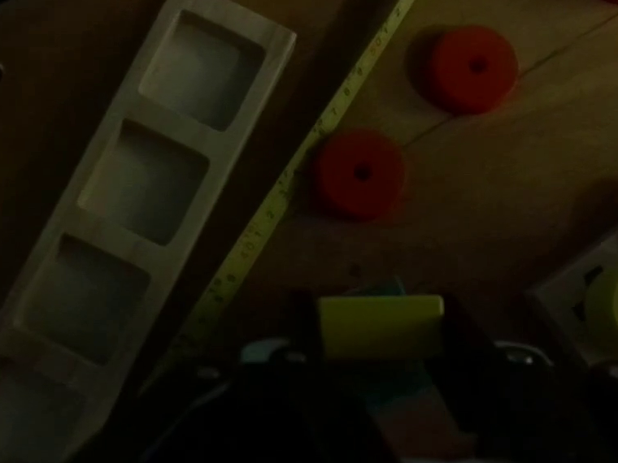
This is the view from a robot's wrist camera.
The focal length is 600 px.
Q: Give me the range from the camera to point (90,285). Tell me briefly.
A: 228 mm.
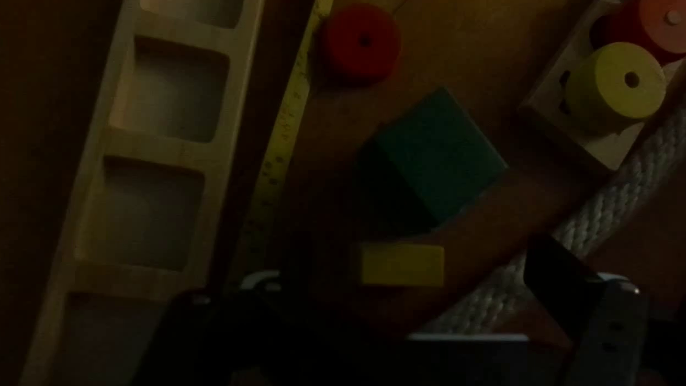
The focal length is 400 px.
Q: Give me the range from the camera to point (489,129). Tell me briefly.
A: 197 mm.
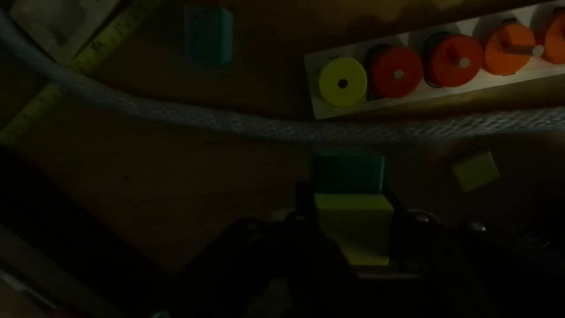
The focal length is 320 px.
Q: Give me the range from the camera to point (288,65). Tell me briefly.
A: 275 mm.
